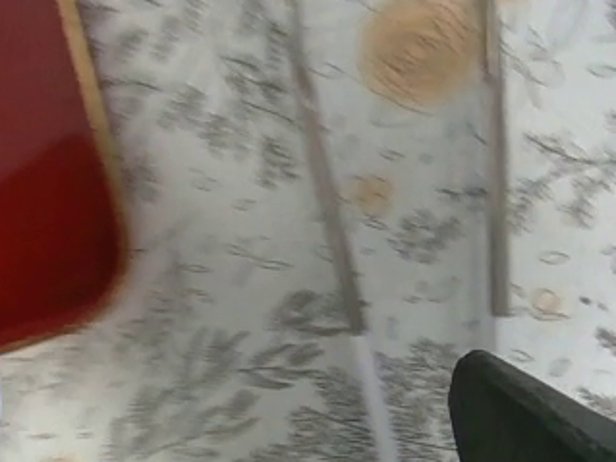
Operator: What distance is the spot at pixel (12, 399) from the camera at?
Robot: Around 29.0 centimetres
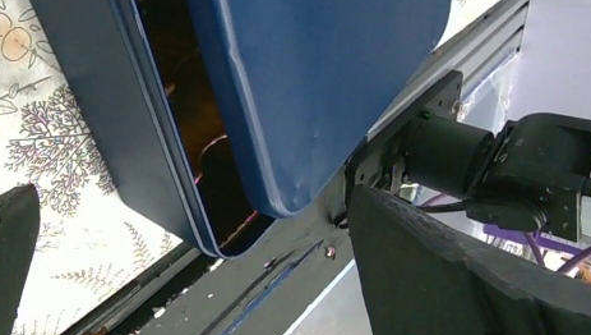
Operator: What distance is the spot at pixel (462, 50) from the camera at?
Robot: Around 57.0 centimetres
